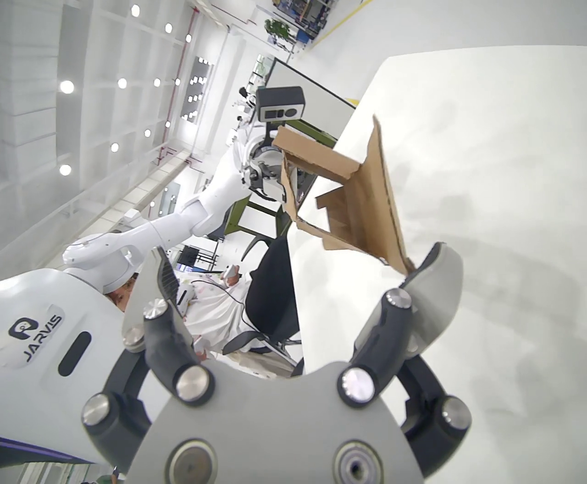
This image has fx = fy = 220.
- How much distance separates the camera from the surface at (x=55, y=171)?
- 360.9 cm
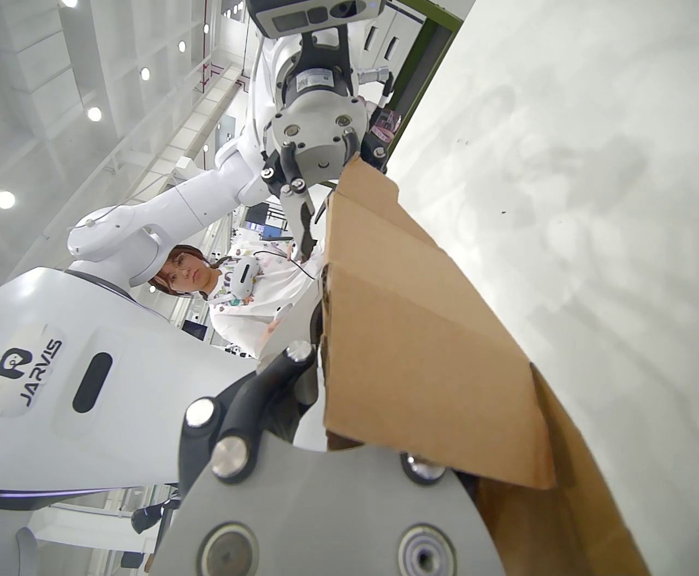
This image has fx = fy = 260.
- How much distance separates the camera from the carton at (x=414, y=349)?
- 6.9 cm
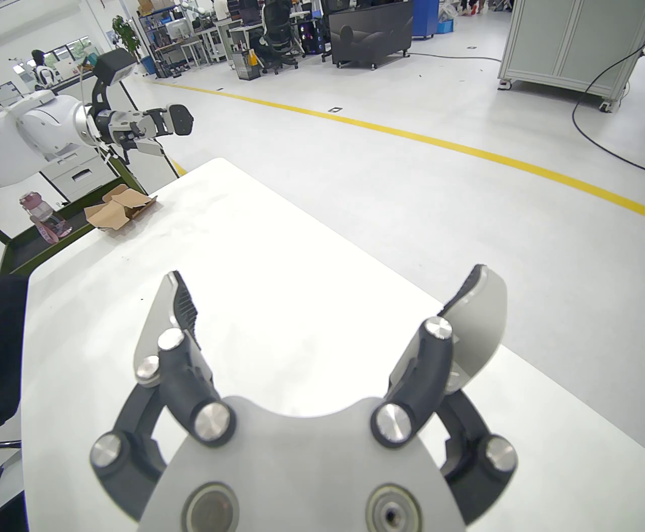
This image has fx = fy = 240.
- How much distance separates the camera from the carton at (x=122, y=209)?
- 57.4 cm
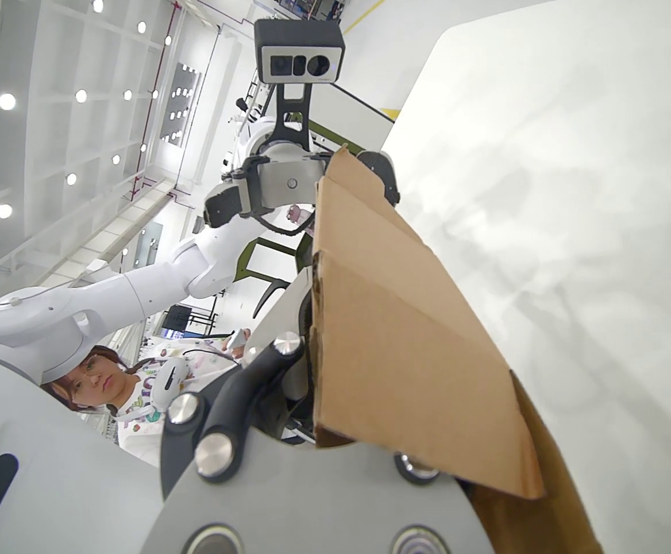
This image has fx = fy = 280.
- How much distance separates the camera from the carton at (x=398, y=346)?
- 6.7 cm
